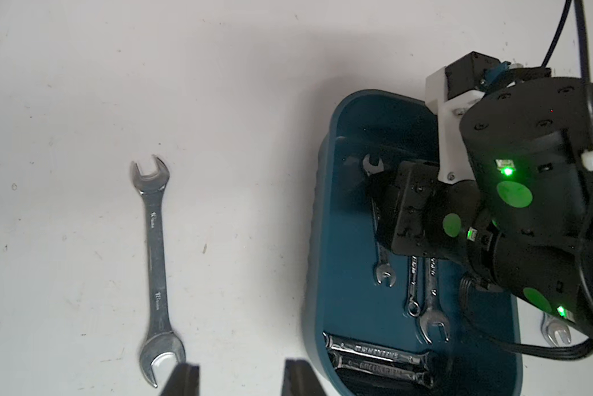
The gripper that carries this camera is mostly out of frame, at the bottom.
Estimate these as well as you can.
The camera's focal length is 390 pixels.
Input: To grab the wrench @ (161, 342), do I steer left or right? Tell me briefly.
Output: Should be left.
Input: What is the distance between the camera and the wrench @ (161, 342) (centimeters)? Tell me briefly.
Output: Depth: 30 cm.
